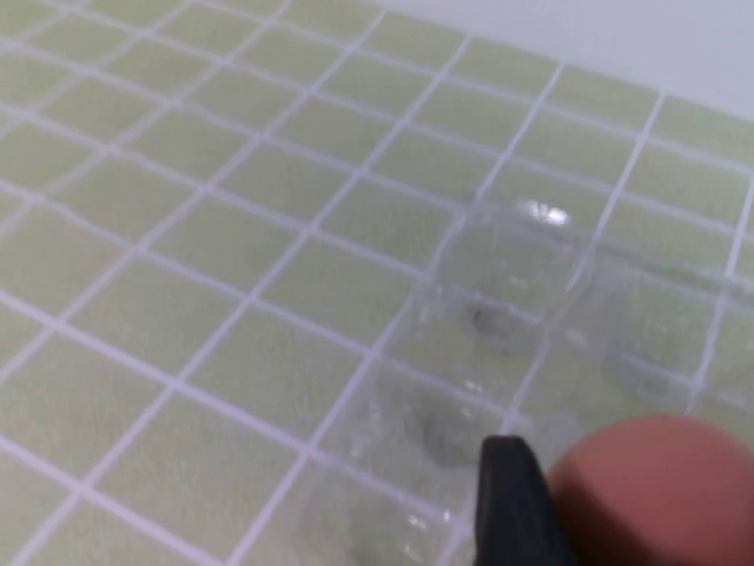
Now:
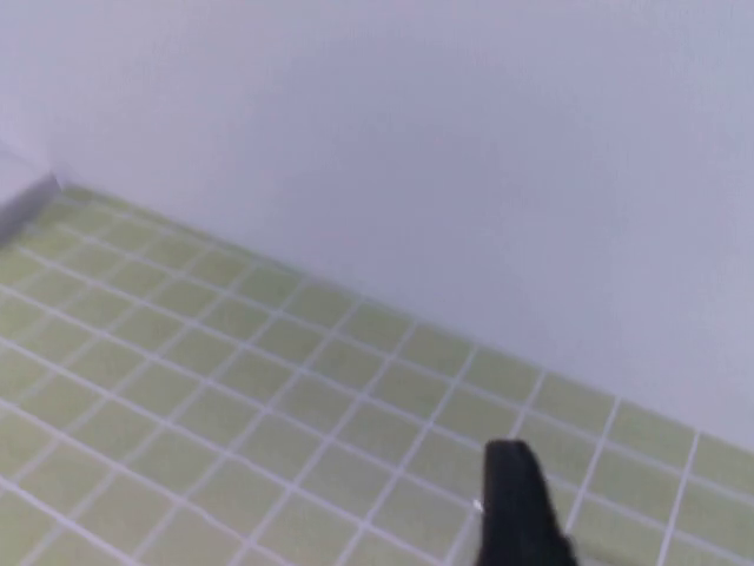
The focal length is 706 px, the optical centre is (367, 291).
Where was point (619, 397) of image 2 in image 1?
[663, 92]
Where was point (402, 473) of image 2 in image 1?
[365, 173]
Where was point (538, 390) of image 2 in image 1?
[555, 85]
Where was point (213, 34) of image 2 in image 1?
out of view
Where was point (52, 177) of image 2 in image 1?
out of view
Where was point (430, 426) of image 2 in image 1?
[405, 123]
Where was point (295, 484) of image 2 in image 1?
[210, 184]
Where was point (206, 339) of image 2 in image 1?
[92, 22]
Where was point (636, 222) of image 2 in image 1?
out of view
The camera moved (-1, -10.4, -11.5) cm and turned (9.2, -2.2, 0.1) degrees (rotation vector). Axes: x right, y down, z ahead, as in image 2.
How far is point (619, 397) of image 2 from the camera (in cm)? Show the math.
Match in image 1: (663, 92)
Lens distortion: small
Without the rotation = (663, 92) rotated by (-9.2, 2.2, -0.1) degrees = (685, 207)
Disparity in y = 207 - 397 = -190 px
Pixels from centre = 207 - 291 = -84 px
Depth = (focal length · move down - pixels from centre · move ahead) / disparity = (706 · (-10.4) - (-84) · (-11.5)) / (-190) = (-7342.4 - 966) / (-190) = -8308.4 / (-190) = 43.7 cm
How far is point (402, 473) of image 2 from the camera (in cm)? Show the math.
Match in image 1: (365, 173)
Lens distortion: small
Without the rotation = (365, 173) rotated by (-9.2, 2.2, -0.1) degrees = (392, 287)
Disparity in y = 287 - 473 = -186 px
Pixels from centre = 287 - 291 = -4 px
Depth = (focal length · move down - pixels from centre · move ahead) / disparity = (706 · (-10.4) - (-4) · (-11.5)) / (-186) = (-7342.4 - 46) / (-186) = -7388.4 / (-186) = 39.7 cm
